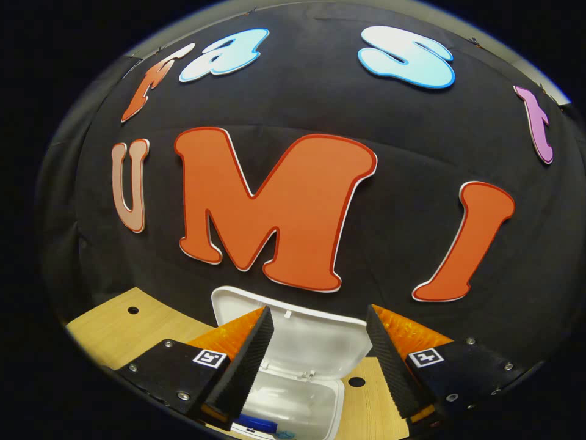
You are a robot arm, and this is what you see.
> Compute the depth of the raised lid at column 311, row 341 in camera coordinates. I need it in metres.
0.167
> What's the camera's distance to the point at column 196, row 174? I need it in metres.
0.303
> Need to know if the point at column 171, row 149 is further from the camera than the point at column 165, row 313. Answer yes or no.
no
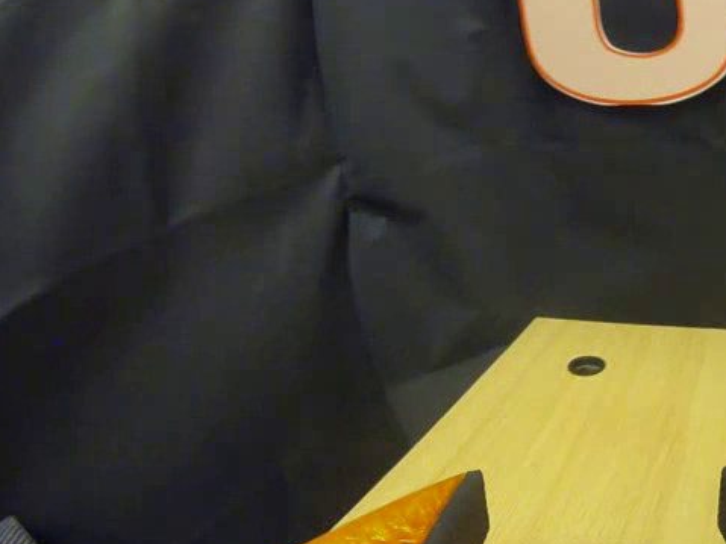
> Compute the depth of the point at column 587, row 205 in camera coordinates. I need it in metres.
0.482
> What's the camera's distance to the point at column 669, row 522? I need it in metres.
0.265
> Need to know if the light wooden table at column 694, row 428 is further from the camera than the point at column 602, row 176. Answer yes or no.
no
